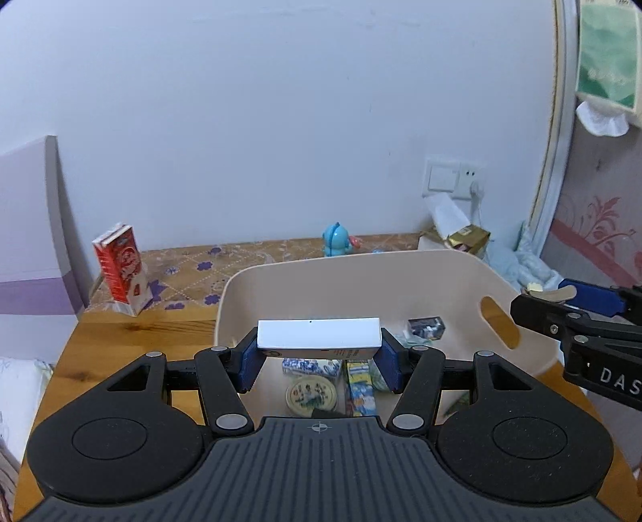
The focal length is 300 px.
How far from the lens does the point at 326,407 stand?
0.264 metres

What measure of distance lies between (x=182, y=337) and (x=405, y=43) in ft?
2.047

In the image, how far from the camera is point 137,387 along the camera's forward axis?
0.078 metres

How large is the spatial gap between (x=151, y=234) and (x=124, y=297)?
0.748 feet

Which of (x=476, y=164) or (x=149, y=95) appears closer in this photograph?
(x=149, y=95)

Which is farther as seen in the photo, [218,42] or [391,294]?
[218,42]

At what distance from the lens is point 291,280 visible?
0.318 m

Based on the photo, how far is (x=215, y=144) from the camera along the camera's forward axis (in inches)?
19.25

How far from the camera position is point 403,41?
0.434 metres

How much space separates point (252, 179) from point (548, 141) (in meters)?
0.761

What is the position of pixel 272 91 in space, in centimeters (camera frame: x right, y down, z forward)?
(-8.5, -30.2, 45.8)

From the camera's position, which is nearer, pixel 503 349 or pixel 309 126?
pixel 503 349

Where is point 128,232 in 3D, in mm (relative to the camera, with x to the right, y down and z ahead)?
(-269, -44, 354)

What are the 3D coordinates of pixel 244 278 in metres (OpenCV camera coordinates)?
(-0.077, 0.015, 0.296)

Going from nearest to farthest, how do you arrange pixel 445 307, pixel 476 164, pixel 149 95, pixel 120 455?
pixel 120 455 < pixel 445 307 < pixel 149 95 < pixel 476 164

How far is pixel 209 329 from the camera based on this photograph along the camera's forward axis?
380 mm

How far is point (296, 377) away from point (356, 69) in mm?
506

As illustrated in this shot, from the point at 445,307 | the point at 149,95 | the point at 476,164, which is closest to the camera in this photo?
the point at 445,307

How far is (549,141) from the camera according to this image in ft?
1.890

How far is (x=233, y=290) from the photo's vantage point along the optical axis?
28.2 cm

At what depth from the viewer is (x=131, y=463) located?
40mm

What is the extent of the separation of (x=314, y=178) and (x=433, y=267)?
0.999 ft

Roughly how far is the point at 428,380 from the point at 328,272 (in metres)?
0.247
